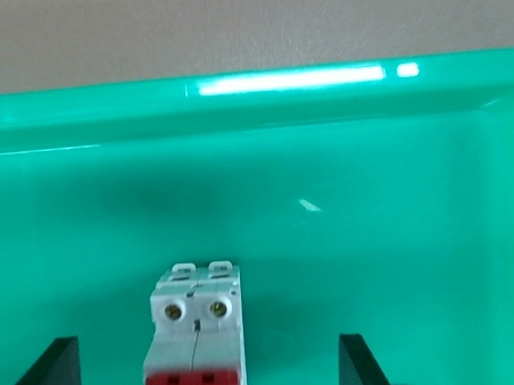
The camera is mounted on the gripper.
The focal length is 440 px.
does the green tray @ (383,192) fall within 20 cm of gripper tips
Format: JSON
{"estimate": true}

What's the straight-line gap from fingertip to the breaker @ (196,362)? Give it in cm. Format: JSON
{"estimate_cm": 1.0}

